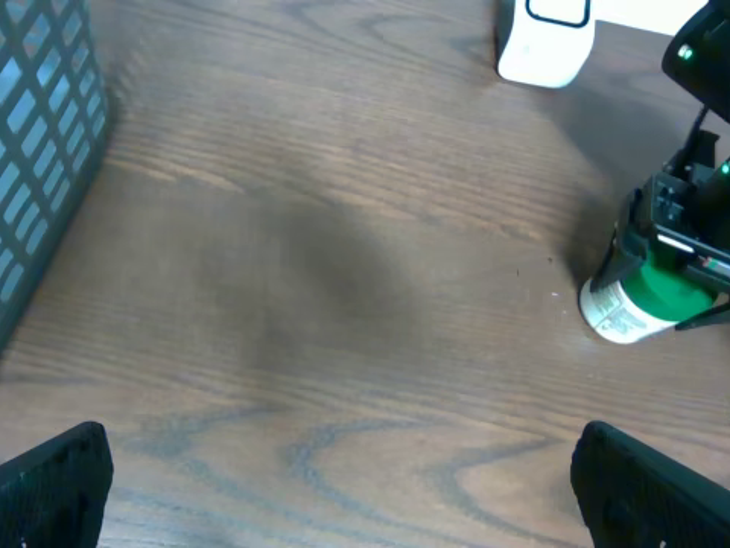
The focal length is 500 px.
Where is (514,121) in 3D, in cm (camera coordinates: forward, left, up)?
(53.6, -15.9, 16.3)

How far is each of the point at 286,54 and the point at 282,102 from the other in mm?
68

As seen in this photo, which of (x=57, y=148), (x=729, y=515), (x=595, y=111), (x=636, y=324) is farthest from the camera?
(x=595, y=111)

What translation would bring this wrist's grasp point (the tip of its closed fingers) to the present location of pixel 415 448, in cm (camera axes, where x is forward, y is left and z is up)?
(28.1, -4.4, -9.8)

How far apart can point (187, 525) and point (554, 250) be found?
385mm

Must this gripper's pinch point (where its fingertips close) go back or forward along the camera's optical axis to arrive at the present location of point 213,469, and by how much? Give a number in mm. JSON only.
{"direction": "forward", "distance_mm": 245}

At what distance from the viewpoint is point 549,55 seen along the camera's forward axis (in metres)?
0.524

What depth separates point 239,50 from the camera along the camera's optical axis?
503 millimetres

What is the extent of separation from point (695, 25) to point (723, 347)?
306 millimetres

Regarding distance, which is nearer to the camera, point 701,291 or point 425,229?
point 701,291

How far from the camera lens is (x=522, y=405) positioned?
40.7 cm

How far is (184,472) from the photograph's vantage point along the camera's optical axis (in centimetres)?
33.6

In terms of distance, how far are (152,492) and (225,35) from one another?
438 mm

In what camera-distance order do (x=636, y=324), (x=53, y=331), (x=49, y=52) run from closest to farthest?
(x=49, y=52), (x=53, y=331), (x=636, y=324)

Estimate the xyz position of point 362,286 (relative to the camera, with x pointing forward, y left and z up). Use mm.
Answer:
(421, 3, -11)

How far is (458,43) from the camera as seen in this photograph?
1.869 ft

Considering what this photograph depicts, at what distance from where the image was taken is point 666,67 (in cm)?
32.4

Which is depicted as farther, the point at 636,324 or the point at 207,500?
the point at 636,324

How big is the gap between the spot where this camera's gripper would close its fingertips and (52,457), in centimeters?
4.9

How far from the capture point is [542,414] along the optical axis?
40.8 centimetres

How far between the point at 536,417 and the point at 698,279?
0.510ft

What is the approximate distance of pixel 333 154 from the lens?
0.471 meters

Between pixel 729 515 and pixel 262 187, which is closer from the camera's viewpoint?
pixel 729 515

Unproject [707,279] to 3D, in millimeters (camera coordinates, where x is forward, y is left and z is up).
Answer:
(343, -231, -4)

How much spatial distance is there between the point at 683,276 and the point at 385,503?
0.871 ft

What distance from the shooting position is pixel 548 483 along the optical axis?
1.265 feet

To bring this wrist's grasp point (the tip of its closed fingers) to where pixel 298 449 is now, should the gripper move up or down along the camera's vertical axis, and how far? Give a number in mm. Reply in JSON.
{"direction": "down", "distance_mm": 94}
